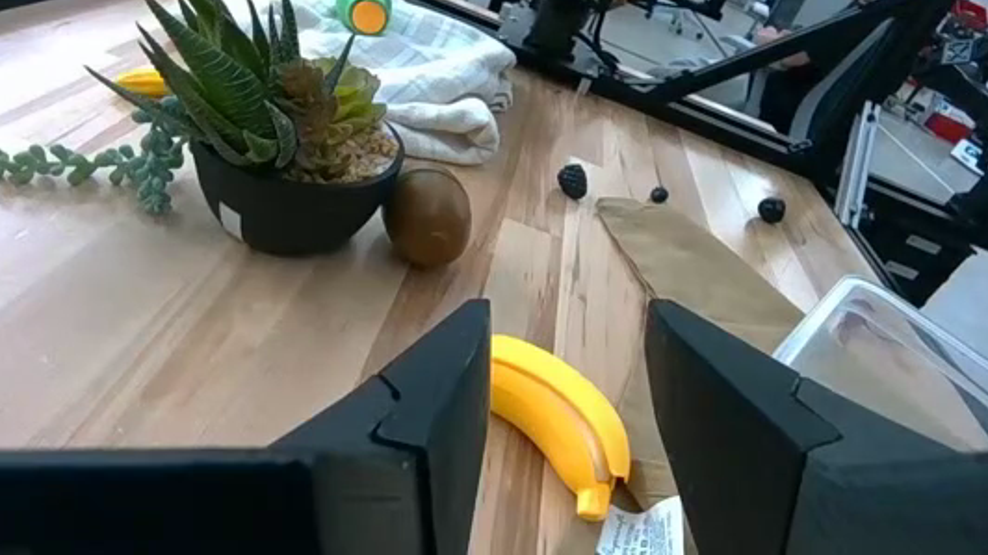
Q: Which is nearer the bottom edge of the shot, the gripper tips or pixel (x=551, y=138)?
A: the gripper tips
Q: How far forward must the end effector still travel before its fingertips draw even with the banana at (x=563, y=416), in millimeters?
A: 113 mm
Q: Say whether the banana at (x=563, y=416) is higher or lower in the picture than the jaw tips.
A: lower
